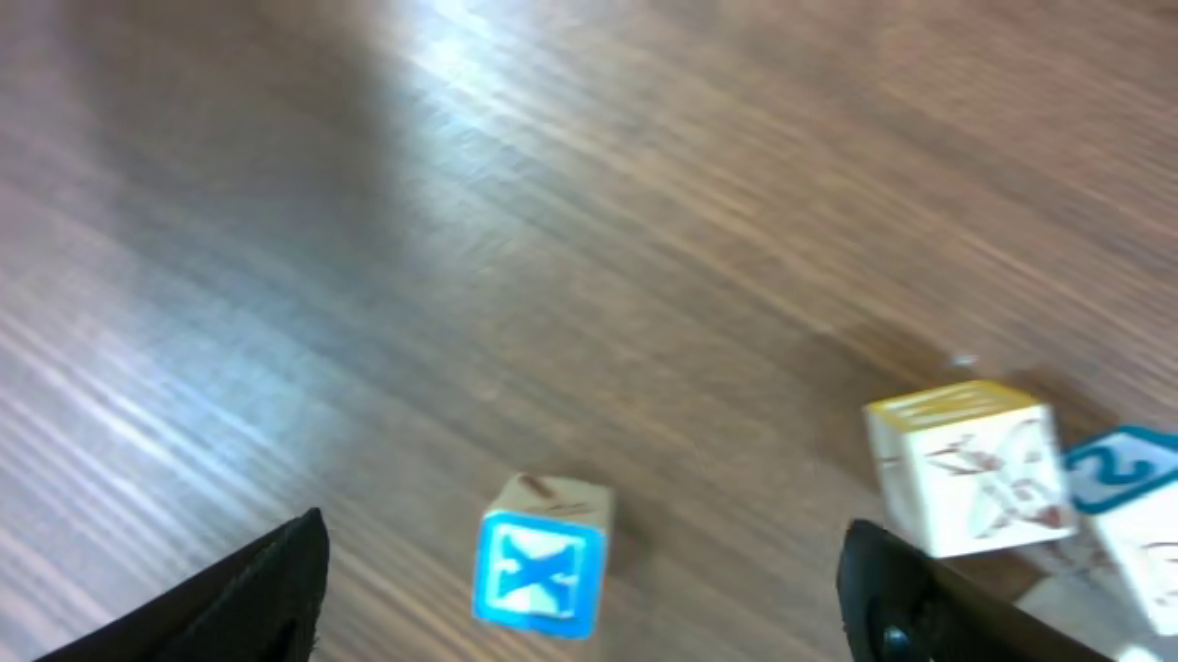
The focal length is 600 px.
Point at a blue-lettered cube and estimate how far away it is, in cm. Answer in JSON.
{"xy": [1127, 482], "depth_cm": 13.1}
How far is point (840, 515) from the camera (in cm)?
16.3
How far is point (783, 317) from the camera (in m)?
0.16
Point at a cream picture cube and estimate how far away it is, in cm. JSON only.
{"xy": [961, 467], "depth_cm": 12.9}
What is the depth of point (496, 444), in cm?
17.6
